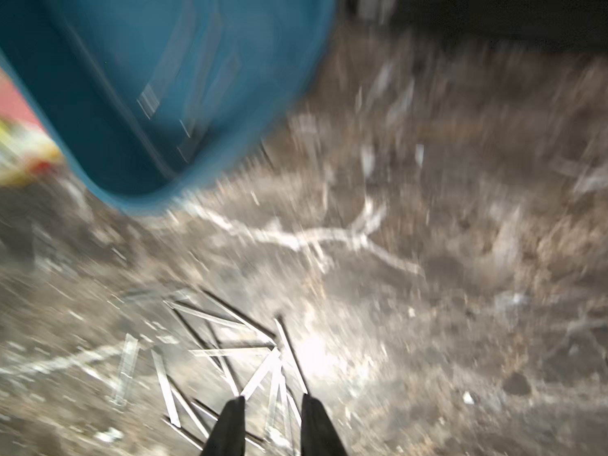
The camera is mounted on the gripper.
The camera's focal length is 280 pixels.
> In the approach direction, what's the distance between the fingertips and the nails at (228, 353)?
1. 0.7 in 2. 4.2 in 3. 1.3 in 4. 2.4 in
2.
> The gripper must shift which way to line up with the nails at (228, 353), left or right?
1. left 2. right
1.
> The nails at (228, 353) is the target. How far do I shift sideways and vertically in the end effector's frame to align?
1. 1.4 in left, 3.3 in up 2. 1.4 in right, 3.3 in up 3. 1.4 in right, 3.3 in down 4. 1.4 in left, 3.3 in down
4.
